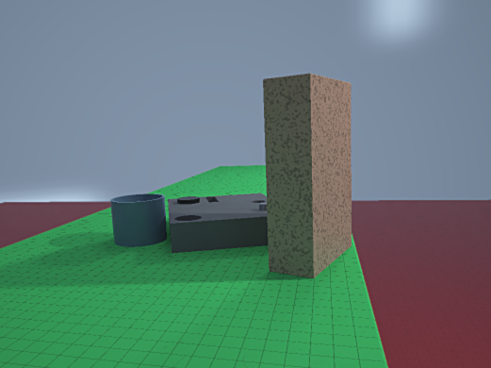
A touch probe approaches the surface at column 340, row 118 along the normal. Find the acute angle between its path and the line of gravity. 90 deg
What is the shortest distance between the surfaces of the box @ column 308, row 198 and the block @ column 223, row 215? 0.017 metres
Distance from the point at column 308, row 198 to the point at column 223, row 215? 0.181 metres
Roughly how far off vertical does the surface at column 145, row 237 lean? 1 deg
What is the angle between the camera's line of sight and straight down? 83 deg
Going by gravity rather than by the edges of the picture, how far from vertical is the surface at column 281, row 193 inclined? 0 deg
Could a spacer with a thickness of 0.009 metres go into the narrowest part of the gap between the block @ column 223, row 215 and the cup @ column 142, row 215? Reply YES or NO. NO
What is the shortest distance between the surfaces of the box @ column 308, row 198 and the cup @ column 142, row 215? 0.200 metres
